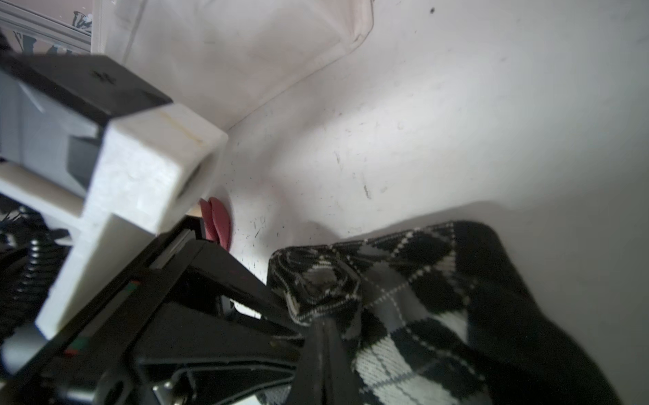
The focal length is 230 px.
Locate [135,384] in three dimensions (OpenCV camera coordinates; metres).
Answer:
(-0.071, 0.064, 0.087)

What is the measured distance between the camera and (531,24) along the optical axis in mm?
84

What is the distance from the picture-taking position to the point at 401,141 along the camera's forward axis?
0.114m

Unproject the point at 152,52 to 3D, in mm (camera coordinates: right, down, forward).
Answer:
(-99, -81, 129)

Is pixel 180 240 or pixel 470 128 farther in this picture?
pixel 180 240

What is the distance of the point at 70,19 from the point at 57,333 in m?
0.875

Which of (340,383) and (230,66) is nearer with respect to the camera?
(340,383)

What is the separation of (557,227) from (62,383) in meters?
0.168

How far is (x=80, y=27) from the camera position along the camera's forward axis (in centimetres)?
58.1

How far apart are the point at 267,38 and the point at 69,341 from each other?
150 millimetres

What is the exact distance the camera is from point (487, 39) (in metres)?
0.092

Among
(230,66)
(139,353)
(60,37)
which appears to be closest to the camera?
(139,353)

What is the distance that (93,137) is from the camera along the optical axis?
2.22 inches

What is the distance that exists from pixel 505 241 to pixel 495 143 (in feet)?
0.118

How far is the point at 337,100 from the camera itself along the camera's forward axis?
14.3cm

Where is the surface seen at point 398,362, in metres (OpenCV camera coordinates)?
(0.033, 0.068, 0.105)

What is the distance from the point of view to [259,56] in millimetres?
139

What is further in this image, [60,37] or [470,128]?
[60,37]

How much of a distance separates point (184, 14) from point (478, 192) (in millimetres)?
153

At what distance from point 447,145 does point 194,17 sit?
0.132m

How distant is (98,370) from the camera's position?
0.076 m

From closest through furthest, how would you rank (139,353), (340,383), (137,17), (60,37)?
(340,383), (139,353), (137,17), (60,37)

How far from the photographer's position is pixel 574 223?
0.077 meters
